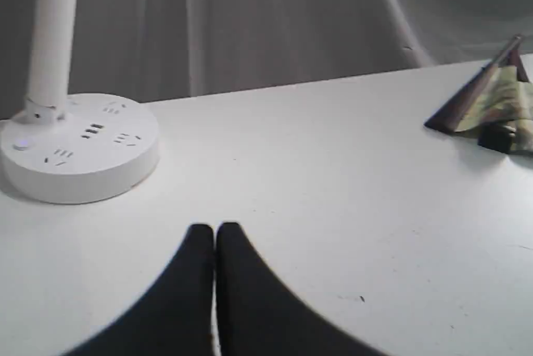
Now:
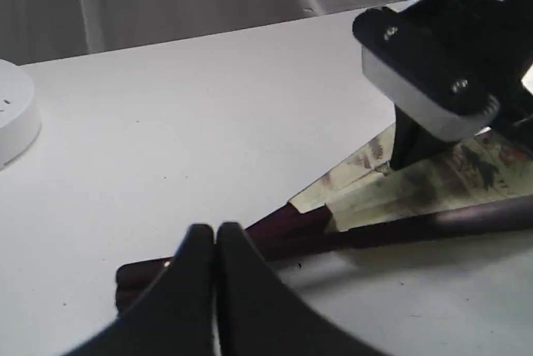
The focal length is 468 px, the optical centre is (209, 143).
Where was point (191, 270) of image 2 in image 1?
on the gripper
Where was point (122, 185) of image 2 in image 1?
[220, 215]
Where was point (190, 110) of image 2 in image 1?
[281, 155]
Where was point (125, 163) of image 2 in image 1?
[223, 196]
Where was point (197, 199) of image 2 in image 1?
[281, 235]
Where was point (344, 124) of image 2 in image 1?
[421, 183]
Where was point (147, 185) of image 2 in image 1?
[240, 217]
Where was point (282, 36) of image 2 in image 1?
[372, 90]
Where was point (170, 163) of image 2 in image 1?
[260, 201]
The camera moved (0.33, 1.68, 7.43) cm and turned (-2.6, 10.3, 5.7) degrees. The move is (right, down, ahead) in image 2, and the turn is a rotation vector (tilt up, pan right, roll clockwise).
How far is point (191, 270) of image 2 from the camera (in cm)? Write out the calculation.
Match in image 1: it moves with the camera, so can't triangulate
Depth by eye ≈ 9.0 cm
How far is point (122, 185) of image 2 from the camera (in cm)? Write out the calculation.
Match in image 1: (220, 215)
Lens distortion: small
With the camera's turn undone = (220, 215) rotated by (2.6, -10.3, -5.7) degrees = (142, 197)
Shift in x = 142 − 122 = 20 px
Pixels from centre = 142 − 209 = -67 px
Depth = (focal length × move right − pixels from centre × move ahead) ÷ shift = (468 × 0.33 − (-67) × 7.43) ÷ 20 = (154.44 − (-497.81)) ÷ 20 = 652.25 ÷ 20 = 32.6 cm
